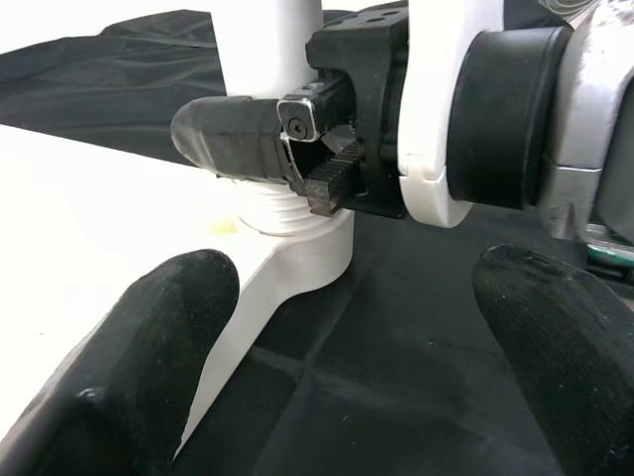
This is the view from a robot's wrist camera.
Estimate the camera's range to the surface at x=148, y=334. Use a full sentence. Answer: From the lens, the surface at x=148, y=334 is about 6.4 centimeters away.
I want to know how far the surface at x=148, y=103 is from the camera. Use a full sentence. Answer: From the viewpoint of this photo, the surface at x=148, y=103 is 40.4 centimeters away.
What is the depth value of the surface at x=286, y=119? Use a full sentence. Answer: The surface at x=286, y=119 lies at roughly 10.9 centimeters from the camera.
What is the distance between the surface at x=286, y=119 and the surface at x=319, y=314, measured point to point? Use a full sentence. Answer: The distance separating the surface at x=286, y=119 and the surface at x=319, y=314 is roughly 12.6 centimeters.
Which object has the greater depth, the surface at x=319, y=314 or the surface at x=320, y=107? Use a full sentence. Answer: In terms of distance to the camera, between the surface at x=319, y=314 and the surface at x=320, y=107 the larger belongs to the surface at x=319, y=314.
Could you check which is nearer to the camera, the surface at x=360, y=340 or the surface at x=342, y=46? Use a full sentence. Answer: Between the surface at x=360, y=340 and the surface at x=342, y=46, the lens is nearest to the surface at x=342, y=46.
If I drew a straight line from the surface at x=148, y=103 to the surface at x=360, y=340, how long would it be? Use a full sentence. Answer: distance from the surface at x=148, y=103 to the surface at x=360, y=340 is roughly 33.8 centimeters
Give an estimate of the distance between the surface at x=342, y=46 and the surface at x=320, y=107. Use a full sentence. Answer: The actual distance between the surface at x=342, y=46 and the surface at x=320, y=107 is close to 1.9 centimeters.
